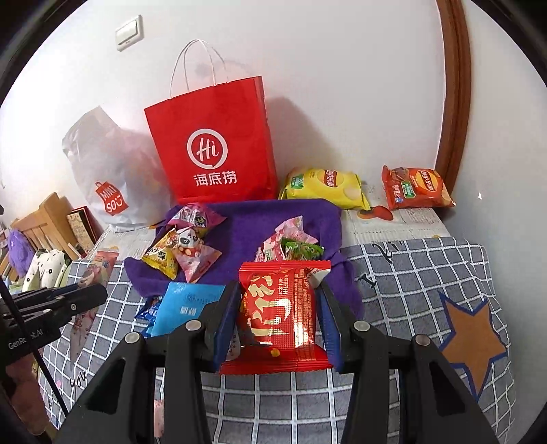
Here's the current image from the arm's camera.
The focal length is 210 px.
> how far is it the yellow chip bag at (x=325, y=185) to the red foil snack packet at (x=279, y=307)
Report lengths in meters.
0.370 m.
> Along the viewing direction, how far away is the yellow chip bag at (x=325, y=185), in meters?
0.427 m.
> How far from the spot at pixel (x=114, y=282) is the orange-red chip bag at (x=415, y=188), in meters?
0.690 m.
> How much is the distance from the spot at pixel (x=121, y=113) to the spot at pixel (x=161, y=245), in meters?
0.416 m.
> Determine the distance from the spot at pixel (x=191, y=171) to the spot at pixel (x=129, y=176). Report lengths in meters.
0.146 m.
